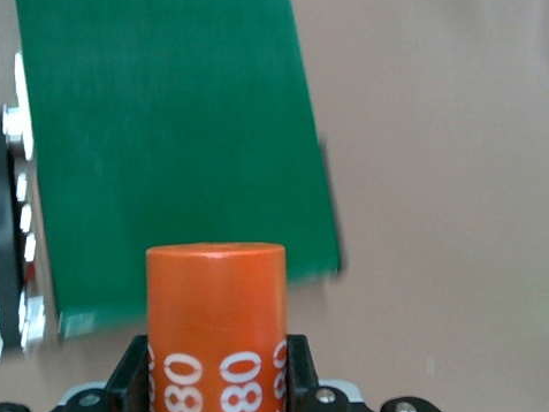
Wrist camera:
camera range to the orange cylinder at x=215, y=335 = 12.4 cm
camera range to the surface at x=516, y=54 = 44.6 cm
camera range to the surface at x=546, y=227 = 43.1 cm
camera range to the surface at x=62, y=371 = 25.7 cm
